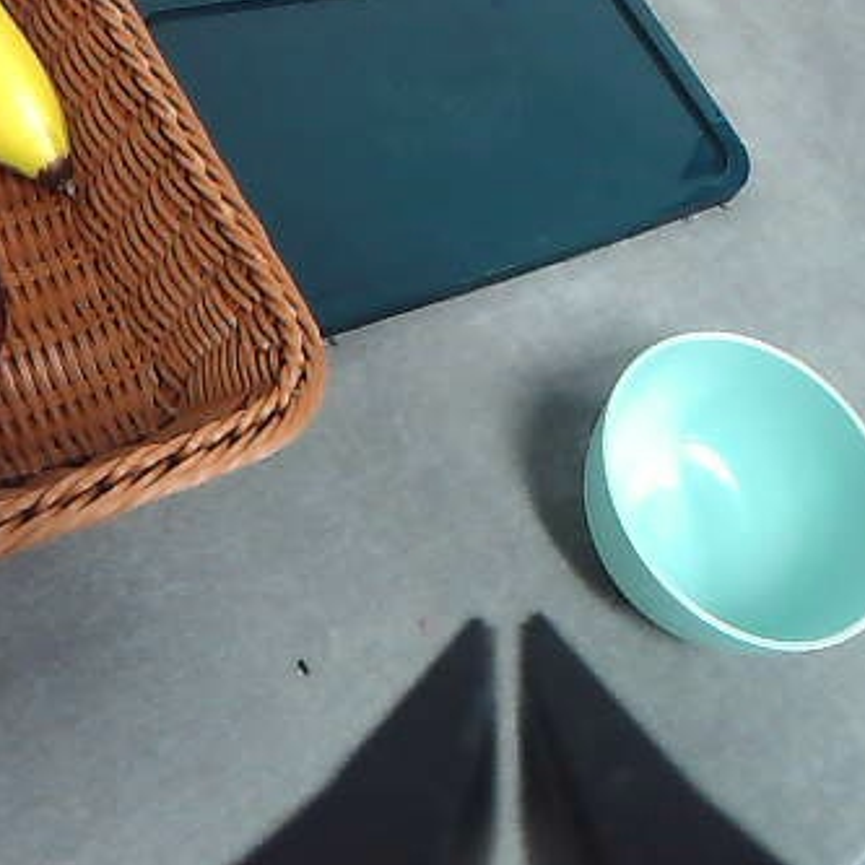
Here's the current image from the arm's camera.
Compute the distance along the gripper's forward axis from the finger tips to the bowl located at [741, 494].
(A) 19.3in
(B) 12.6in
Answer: B
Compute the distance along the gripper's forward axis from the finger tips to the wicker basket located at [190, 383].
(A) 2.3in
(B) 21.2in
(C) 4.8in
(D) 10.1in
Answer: D
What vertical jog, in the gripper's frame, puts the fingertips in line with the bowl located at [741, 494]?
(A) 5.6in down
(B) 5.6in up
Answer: A
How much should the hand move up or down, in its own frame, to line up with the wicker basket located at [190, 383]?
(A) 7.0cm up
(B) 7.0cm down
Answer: B
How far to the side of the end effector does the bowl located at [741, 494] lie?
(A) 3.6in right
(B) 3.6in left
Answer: A
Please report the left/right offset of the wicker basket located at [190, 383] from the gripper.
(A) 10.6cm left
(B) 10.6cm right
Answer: A
